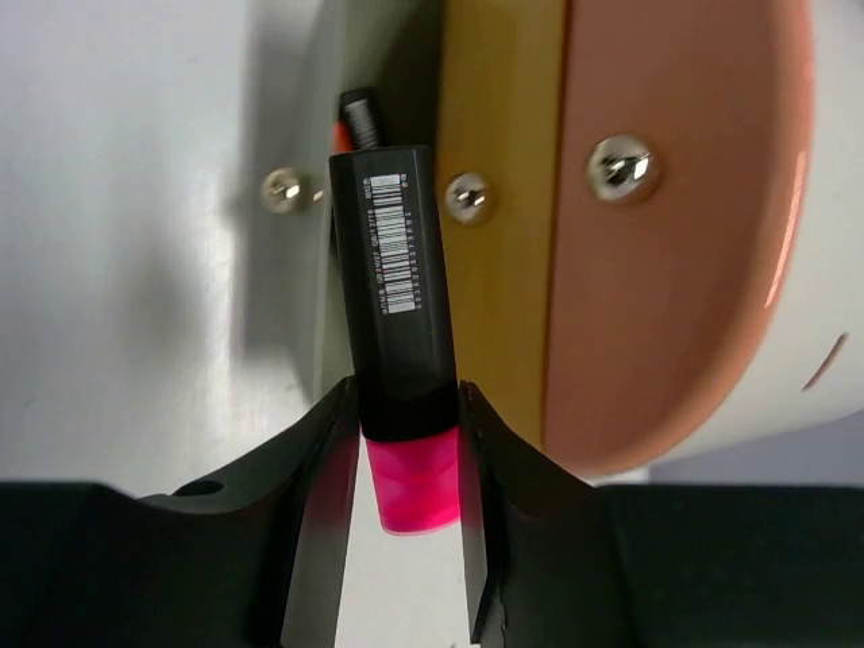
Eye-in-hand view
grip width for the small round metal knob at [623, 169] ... 21 mm.
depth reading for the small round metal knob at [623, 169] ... 159 mm.
